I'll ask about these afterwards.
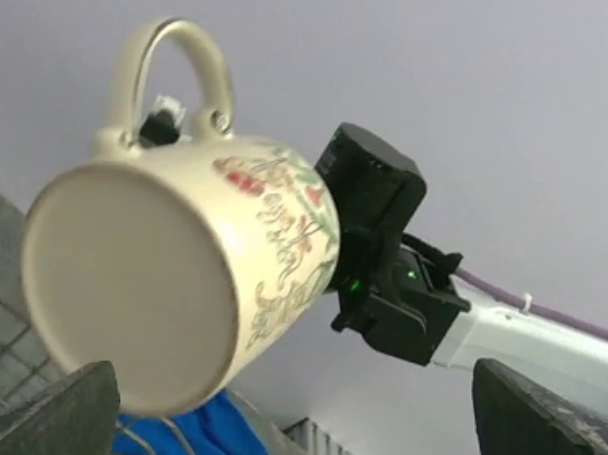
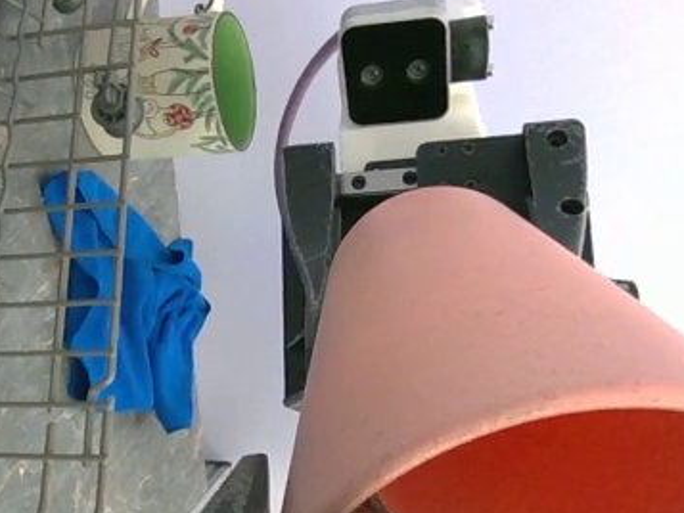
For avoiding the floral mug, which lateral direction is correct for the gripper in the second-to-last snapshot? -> right
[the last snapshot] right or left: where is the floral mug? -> left
